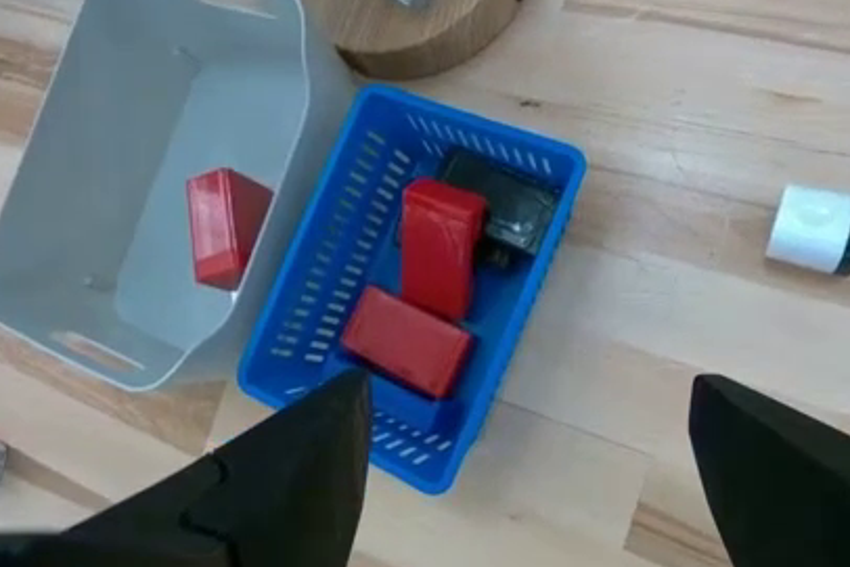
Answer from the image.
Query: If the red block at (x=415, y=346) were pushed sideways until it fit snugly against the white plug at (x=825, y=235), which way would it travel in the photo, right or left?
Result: right
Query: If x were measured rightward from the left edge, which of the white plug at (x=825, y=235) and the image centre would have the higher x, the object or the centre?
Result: the object
